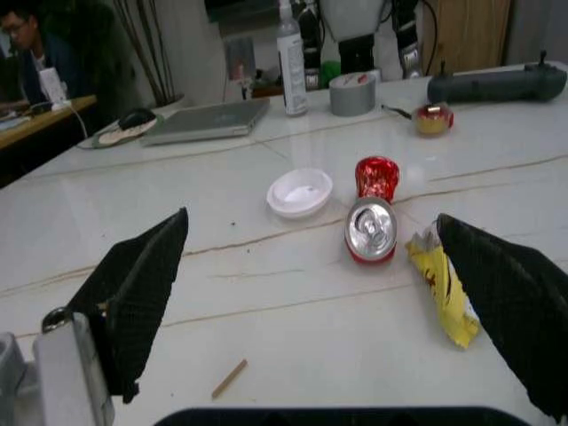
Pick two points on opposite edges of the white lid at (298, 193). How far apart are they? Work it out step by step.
Actual size ≈ 9.2 cm
Edge pixels: (271, 207), (330, 178)
Size in pixels = √((330 − 271)² + (207 − 178)²) = 66 px
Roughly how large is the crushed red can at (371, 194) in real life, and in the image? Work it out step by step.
Actual size ≈ 11.7 cm
Edge pixels: (369, 263), (373, 157)
Size in pixels = √((373 − 369)² + (263 − 157)²) = 106 px
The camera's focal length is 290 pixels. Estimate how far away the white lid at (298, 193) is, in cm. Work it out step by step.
Distance = focal length × actual size / size in pixels = 290 × 9.2 / 66 = 40.4 cm
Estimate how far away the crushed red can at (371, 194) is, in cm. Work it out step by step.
Distance = focal length × actual size / size in pixels = 290 × 11.7 / 106 = 32.0 cm
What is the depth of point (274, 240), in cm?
37.4
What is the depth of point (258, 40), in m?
2.418
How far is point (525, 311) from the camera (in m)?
0.077
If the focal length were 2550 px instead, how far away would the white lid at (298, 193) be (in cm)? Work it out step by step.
Distance = focal length × actual size / size in pixels = 2550 × 9.2 / 66 = 355.5 cm
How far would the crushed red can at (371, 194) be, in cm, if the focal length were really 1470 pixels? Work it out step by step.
Distance = focal length × actual size / size in pixels = 1470 × 11.7 / 106 = 162.3 cm
